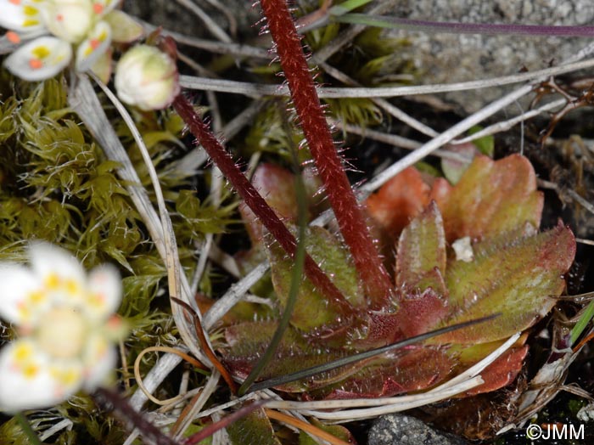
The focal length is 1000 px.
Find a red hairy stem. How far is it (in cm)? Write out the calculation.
Location: (256, 201)
Edge pixels: (175, 99), (346, 315)
Apparent span = sqrt((346 - 175)**2 + (315 - 99)**2) = 275 px
Physical span ~ 2.1 cm
Depth = focal length * physical span / apparent span = 1000 * 2.1 / 275 = 7.6 cm
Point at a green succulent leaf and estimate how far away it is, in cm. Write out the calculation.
Location: (284, 356)
Edge pixels: (226, 340), (355, 371)
Apparent span = sqrt((355 - 226)**2 + (371 - 340)**2) = 133 px
Physical span ~ 1.1 cm
Depth = focal length * physical span / apparent span = 1000 * 1.1 / 133 = 8.3 cm
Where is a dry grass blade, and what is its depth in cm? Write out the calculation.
Location: (363, 356)
Edge pixels: (249, 388), (499, 315)
Apparent span = sqrt((499 - 249)**2 + (388 - 315)**2) = 260 px
Physical span ~ 1.9 cm
Depth = focal length * physical span / apparent span = 1000 * 1.9 / 260 = 7.3 cm
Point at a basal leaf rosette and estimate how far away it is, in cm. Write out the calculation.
Location: (429, 288)
Edge pixels: (238, 374), (562, 224)
Apparent span = sqrt((562 - 238)**2 + (374 - 224)**2) = 357 px
Physical span ~ 3.0 cm
Depth = focal length * physical span / apparent span = 1000 * 3.0 / 357 = 8.4 cm
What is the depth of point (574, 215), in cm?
9.5
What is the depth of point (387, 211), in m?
0.096
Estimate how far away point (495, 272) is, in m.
0.086
